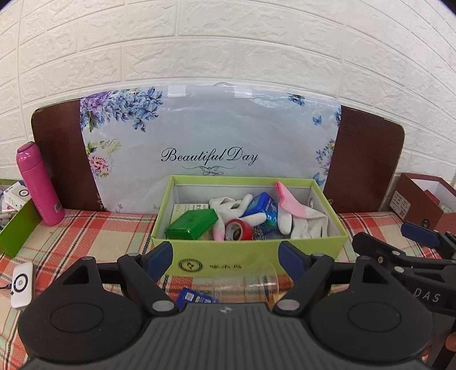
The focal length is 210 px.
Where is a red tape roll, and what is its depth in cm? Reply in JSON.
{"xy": [238, 229], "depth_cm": 33.8}
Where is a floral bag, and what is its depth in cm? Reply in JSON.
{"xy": [211, 137], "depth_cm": 35.1}
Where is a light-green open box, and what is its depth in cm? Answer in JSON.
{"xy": [248, 250], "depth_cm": 26.9}
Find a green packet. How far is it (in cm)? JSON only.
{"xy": [191, 225], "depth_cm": 29.2}
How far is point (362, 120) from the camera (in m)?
0.339
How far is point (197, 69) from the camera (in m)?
0.307
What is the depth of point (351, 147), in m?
0.371
